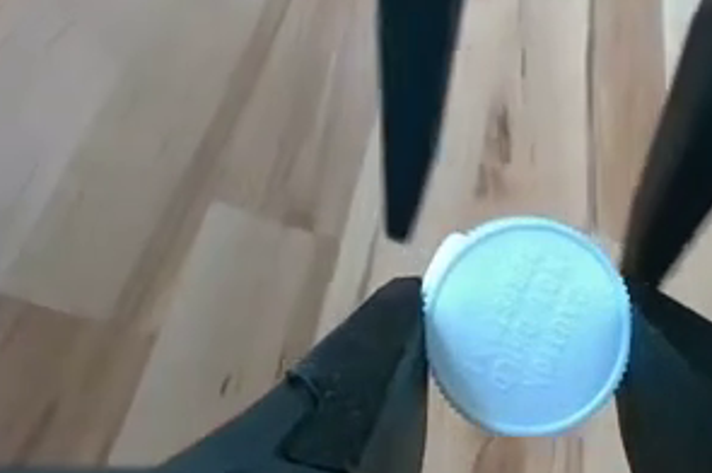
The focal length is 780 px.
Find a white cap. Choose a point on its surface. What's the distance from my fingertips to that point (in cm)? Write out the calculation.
Where the fingertips would meet: pixel (533, 319), depth ≈ 11.0 cm
White cap: pixel (529, 312), depth ≈ 9.2 cm
Ahead = object depth - fingertip depth = 9.2 - 11.0 = -1.8 cm
Right of the fingertips ≈ -0.2 cm
Down from the fingertips ≈ -0.4 cm
Straight-line distance = sqrt(ahead^2 + right^2 + down^2) = sqrt((-1.8)^2 + (-0.2)^2 + (-0.4)^2) = 1.9 cm
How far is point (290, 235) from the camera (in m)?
0.255
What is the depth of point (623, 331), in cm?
9.4
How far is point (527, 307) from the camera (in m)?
0.092
